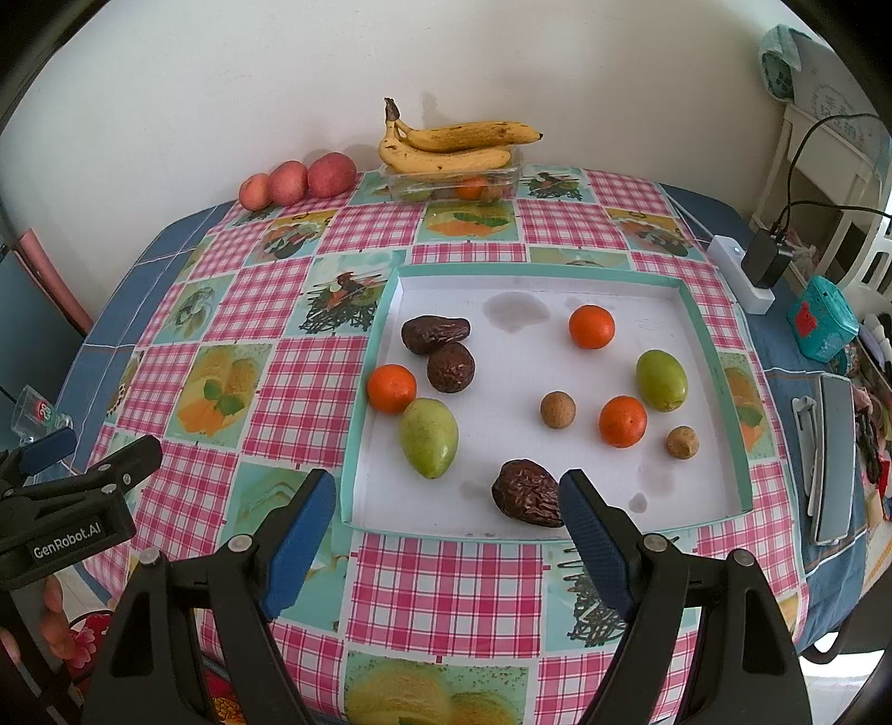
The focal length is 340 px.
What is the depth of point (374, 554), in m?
0.204
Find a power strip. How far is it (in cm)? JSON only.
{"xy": [726, 252], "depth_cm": 29.7}
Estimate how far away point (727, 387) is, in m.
0.207
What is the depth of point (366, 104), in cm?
40.2
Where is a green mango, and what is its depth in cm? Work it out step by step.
Pixel: (428, 429)
Edges: (428, 399), (428, 478)
Size in pixels = 478 - 399 = 79 px
Real size: about 5.0 cm
Depth = focal length * real size / size in pixels = 340 * 5.0 / 79 = 21.5 cm
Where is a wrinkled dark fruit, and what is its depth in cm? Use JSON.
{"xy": [524, 489], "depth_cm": 18.8}
